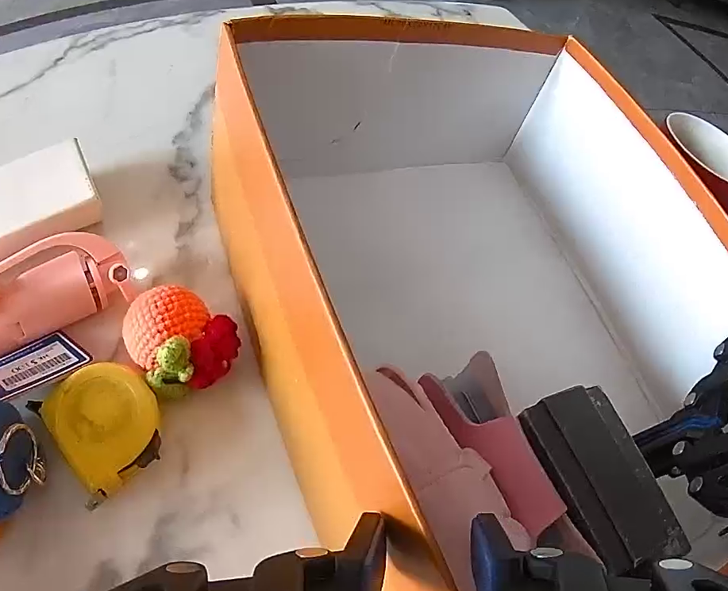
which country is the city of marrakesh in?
marrakesh is in morocco.
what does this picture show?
an open orange box with a white inside sits on a marble-look table, with a few pink and dark items in it, small objects beside it and black robot grippers in view.
Tell me the distance from the viewpoint to pixel <273, 219>. Use cm. Reply in plain English.
I'd estimate 21.1 cm.
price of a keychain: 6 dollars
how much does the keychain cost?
the keychain costs 6 dollars.
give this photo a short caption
robot grippers at an orange box
how far behind the barcode card at <42, 361>, depth-wise, is pixel <50, 224> in cm? Reply in plain English.
Looks like 3.7 cm.
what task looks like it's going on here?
it looks like a robot is putting things into a box or taking them out.
